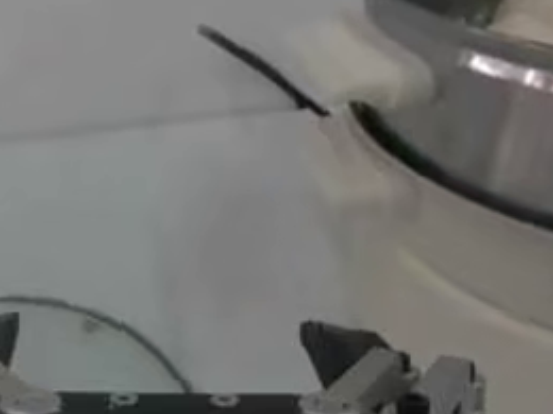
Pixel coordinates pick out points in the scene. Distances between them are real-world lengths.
The spot at pixel (468,291) lies at a distance from the spot at pixel (443,192) of about 2.3 inches.
Along the camera's viewing axis, the spot at pixel (483,128) is 12.6 inches out.
Comparing the spot at pixel (247,56) with the spot at pixel (468,291), the nearer to the camera is the spot at pixel (468,291).
From the look of it, the spot at pixel (441,190) is 13.6 inches from the camera.
The scene depth at the spot at pixel (507,124) is 12.3 inches.
The camera is separated from the spot at pixel (443,192) by 13.6 inches.
